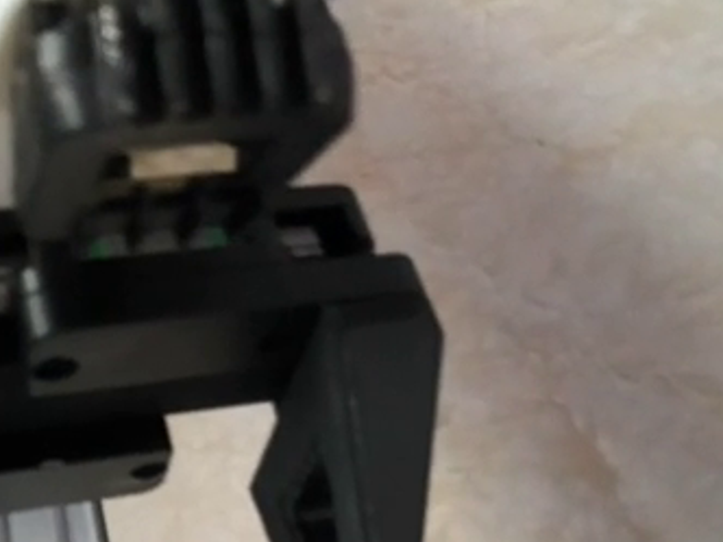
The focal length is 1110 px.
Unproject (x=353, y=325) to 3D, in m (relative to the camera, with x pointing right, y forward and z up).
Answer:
(-0.001, 0.184, -0.009)

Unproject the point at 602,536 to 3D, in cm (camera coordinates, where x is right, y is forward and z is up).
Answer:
(8.1, 36.4, -8.8)

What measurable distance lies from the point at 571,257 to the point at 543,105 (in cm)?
11.8

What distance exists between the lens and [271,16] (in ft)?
0.365

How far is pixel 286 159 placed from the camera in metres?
0.131

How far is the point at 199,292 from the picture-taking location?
18.0 cm

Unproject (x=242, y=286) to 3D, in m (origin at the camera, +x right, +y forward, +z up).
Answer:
(-0.020, 0.183, -0.002)

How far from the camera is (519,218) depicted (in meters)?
0.502

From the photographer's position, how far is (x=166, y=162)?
4.98 inches

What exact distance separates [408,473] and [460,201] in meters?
0.356

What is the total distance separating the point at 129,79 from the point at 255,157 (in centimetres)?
2.6

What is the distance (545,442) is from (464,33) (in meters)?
0.309

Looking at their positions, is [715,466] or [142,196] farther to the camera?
[715,466]

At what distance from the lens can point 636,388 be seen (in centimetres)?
40.6

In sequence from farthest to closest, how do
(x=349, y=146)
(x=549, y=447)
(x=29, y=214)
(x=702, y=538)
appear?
(x=349, y=146) → (x=549, y=447) → (x=702, y=538) → (x=29, y=214)

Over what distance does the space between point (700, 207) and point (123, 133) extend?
392mm

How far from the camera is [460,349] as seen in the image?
45.4 centimetres

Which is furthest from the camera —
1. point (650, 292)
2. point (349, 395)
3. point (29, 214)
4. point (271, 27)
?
point (650, 292)

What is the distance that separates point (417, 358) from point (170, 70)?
3.60 inches

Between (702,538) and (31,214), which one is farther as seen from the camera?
(702,538)

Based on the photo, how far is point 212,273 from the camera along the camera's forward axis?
182 mm

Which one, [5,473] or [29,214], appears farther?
[5,473]

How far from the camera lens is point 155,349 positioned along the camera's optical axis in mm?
182
